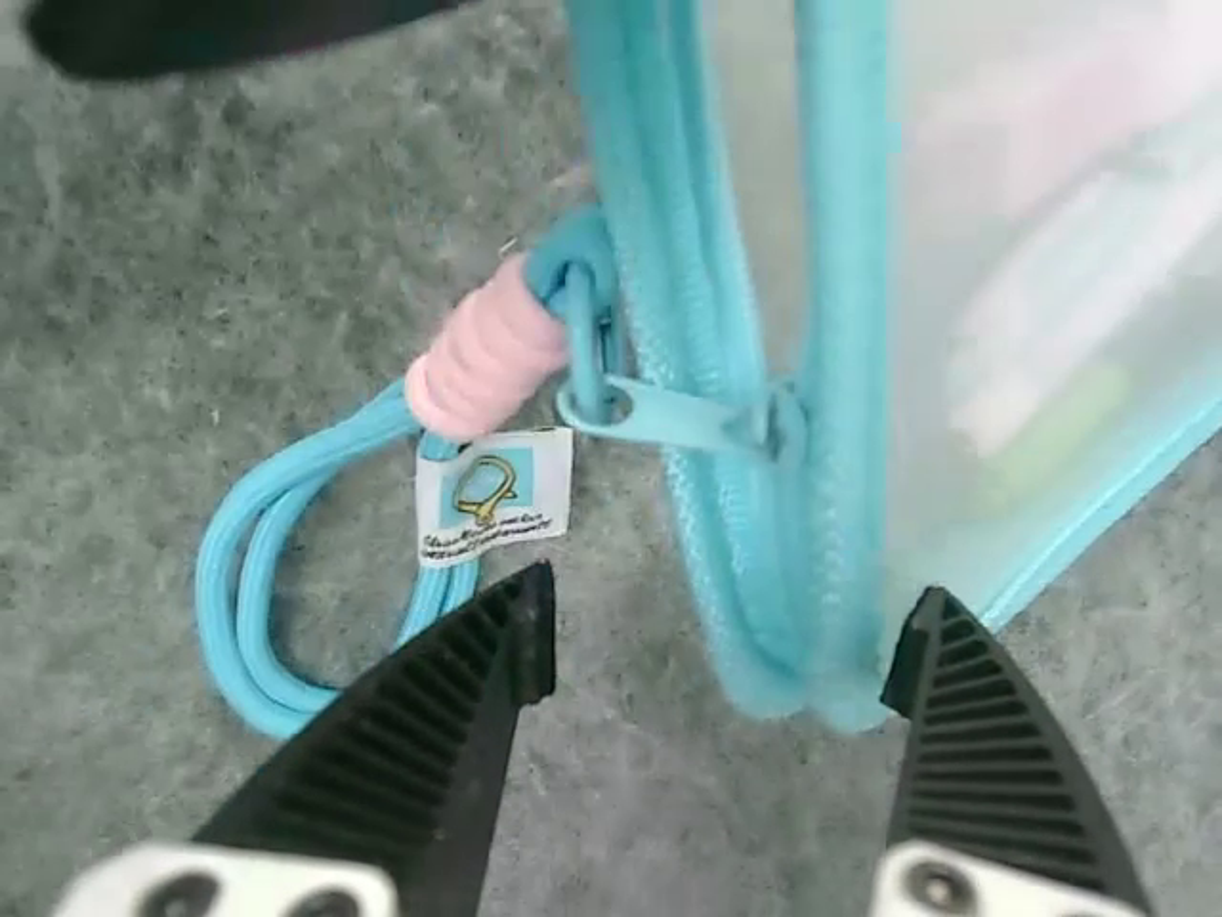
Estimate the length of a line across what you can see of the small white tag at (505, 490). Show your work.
True span ~ 3.2 cm
Edge pixels: (416, 515), (569, 473)
Apparent span = sqrt((569 - 416)**2 + (515 - 473)**2) = 159 px
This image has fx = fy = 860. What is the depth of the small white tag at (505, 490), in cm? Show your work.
Distance from the camera = focal length * true span / apparent span = 860 * 3.2 / 159 = 17.3 cm
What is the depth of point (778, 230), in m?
0.184
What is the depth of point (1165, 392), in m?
0.216
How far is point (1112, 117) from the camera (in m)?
0.204
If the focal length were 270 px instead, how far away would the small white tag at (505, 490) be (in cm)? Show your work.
Distance from the camera = focal length * true span / apparent span = 270 * 3.2 / 159 = 5.4 cm
